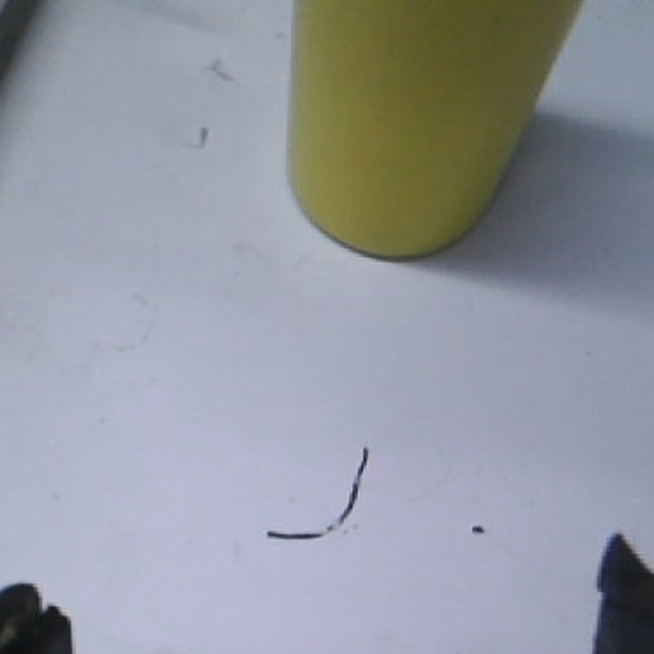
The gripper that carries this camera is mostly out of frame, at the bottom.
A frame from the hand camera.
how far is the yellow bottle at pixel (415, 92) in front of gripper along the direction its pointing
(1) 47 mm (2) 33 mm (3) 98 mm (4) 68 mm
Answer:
3
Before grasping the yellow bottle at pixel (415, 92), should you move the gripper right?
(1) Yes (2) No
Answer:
1
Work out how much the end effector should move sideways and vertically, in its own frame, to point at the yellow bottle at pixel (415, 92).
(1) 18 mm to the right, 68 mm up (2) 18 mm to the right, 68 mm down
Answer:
1
